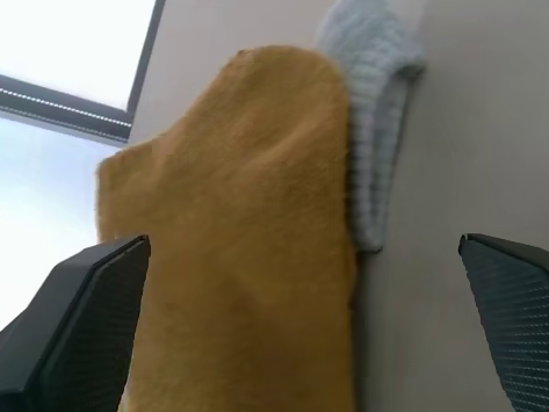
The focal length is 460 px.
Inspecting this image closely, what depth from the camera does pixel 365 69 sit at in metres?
0.137

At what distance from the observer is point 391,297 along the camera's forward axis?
0.134m

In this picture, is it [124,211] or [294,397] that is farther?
[124,211]

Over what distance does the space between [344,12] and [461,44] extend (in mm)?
37

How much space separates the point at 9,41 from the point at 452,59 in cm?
66.2

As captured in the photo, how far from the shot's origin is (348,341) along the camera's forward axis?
12.6cm

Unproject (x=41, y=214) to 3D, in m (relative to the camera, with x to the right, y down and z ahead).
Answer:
(-0.347, 0.012, 0.669)

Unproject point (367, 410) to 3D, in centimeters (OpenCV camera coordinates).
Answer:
(2.7, 6.0, 13.2)

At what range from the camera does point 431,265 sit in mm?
124

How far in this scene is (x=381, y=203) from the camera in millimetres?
140

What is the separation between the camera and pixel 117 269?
8.1 centimetres

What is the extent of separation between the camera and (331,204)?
12.9cm

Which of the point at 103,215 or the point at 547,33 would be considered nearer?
the point at 547,33

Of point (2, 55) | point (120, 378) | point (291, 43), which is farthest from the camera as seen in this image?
point (2, 55)

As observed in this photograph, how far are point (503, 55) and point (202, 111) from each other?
88 millimetres

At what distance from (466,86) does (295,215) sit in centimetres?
5.9

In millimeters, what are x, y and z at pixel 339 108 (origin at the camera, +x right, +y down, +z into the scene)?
(18, -27, 130)

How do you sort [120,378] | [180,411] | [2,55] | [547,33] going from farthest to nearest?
[2,55], [180,411], [547,33], [120,378]

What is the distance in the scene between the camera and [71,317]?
0.064m

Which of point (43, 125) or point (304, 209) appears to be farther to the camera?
point (43, 125)

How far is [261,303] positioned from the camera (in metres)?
0.129

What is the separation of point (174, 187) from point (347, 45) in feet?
0.226

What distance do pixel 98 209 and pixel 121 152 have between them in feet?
0.070
